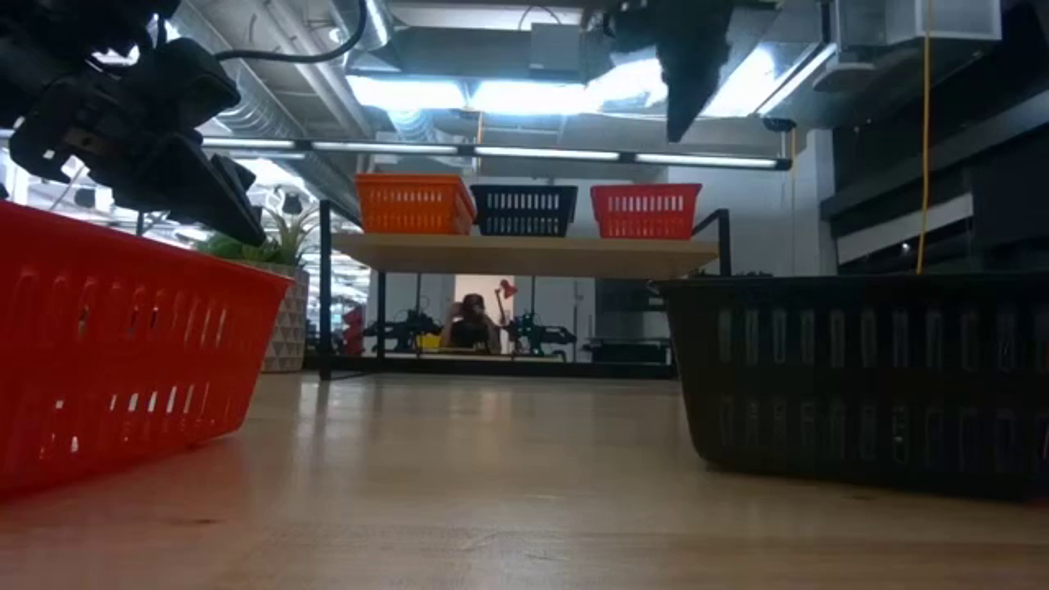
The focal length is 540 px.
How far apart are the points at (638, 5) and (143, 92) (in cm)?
41.2
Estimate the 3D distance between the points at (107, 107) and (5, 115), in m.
0.143
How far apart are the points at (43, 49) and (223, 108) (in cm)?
10.6
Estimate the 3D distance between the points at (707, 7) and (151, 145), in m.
0.422
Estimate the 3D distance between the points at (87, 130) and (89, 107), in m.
0.021
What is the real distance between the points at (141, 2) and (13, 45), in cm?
8.2
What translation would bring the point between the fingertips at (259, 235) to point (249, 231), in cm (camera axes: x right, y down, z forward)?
-0.2, -0.1, -0.9
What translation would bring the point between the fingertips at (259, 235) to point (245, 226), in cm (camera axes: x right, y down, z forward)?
-0.5, -0.5, -1.0
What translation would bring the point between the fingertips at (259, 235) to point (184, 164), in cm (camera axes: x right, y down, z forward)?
-3.7, -4.4, -2.4
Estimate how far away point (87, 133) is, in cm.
30.1
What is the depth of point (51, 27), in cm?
37.2
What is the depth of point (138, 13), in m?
0.371
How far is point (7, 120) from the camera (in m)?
0.385
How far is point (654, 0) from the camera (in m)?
0.506
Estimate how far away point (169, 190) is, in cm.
35.7
